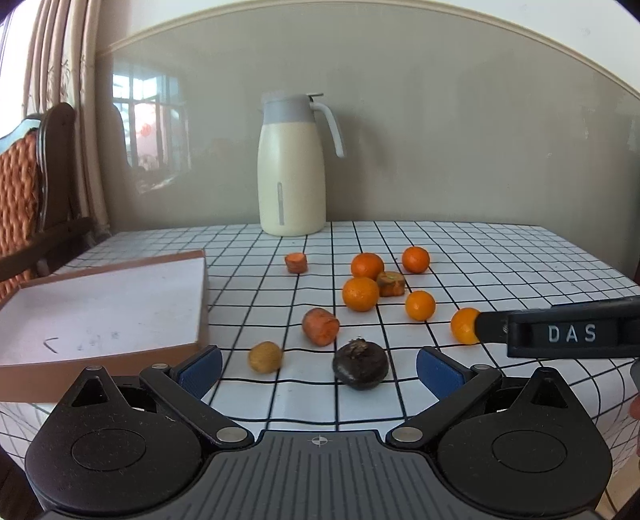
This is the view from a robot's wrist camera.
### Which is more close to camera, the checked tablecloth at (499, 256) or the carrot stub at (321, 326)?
The carrot stub

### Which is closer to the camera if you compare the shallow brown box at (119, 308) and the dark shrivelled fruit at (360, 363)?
The dark shrivelled fruit

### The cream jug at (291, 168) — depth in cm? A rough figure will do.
51 centimetres

